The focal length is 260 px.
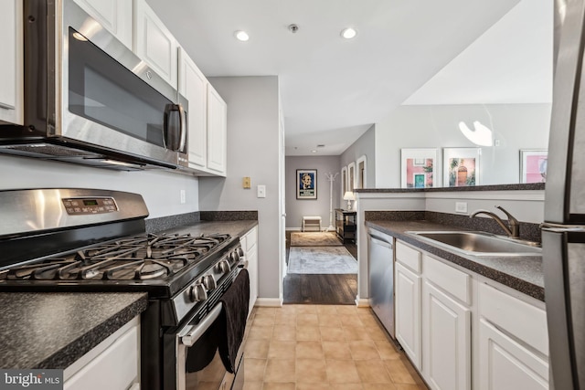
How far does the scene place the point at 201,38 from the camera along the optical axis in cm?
200

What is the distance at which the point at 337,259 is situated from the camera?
4.36m

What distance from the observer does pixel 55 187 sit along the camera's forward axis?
1085mm

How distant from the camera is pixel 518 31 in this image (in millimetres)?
2342

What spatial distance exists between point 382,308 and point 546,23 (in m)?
2.81

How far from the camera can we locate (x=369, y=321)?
7.52 feet

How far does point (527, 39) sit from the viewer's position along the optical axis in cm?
247

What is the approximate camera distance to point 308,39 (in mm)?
2021

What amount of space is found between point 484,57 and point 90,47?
11.7ft

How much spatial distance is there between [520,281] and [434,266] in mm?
554

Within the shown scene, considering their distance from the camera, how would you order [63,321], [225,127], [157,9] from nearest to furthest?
[63,321] → [157,9] → [225,127]

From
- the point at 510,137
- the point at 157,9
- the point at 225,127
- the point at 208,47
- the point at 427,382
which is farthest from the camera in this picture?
the point at 510,137

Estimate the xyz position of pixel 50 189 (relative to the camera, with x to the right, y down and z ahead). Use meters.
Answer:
(-0.98, -0.02, 1.04)

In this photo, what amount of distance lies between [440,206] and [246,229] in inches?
68.1

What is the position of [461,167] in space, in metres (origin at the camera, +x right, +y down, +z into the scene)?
(2.92, -0.47, 4.44)

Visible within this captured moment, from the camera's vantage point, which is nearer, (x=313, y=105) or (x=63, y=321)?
(x=63, y=321)

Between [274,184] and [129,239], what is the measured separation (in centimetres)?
146

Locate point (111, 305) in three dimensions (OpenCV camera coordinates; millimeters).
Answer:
(-430, 262, 608)

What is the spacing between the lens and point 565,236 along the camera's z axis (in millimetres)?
430

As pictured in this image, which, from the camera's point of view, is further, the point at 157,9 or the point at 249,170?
the point at 249,170

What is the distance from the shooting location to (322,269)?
12.4ft

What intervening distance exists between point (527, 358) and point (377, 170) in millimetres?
3913

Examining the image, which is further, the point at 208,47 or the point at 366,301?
the point at 366,301
